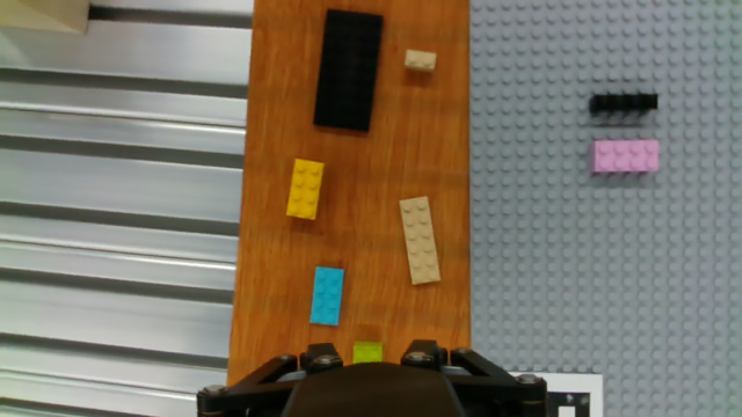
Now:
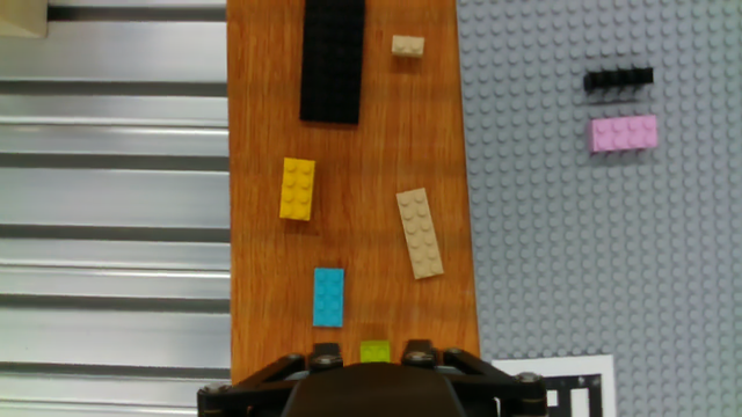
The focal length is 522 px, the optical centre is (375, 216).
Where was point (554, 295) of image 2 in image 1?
[548, 311]
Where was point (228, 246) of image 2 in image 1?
[235, 239]
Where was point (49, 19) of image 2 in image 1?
[90, 17]
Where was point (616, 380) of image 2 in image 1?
[604, 400]
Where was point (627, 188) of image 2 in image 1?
[627, 210]
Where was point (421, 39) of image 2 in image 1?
[433, 55]
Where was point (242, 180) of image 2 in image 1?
[255, 177]
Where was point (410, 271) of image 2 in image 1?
[408, 276]
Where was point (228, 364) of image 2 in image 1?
[227, 354]
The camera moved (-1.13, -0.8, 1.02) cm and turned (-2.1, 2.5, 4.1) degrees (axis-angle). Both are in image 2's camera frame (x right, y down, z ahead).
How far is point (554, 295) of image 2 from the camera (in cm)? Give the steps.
Match in image 1: (548, 311)
Lens distortion: small
With the camera's turn undone = (548, 311) rotated by (2.1, -2.5, -4.1) degrees = (528, 279)
Shift in x = 528 − 554 = -26 px
Pixels from centre = 528 − 375 = 153 px
Depth = (focal length × move right − pixels from centre × move ahead) ÷ shift = (522 × (-1.13) − 153 × 1.02) ÷ (-26) = (-589.86 − 156.06) ÷ (-26) = -745.92 ÷ (-26) = 28.7 cm
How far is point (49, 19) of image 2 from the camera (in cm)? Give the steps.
Match in image 1: (90, 17)
Lens distortion: small
With the camera's turn undone = (90, 17) rotated by (2.1, -2.5, -4.1) degrees = (40, 12)
Shift in x = 40 − 49 = -9 px, too small to triangulate
Estimated depth ≈ 29.0 cm
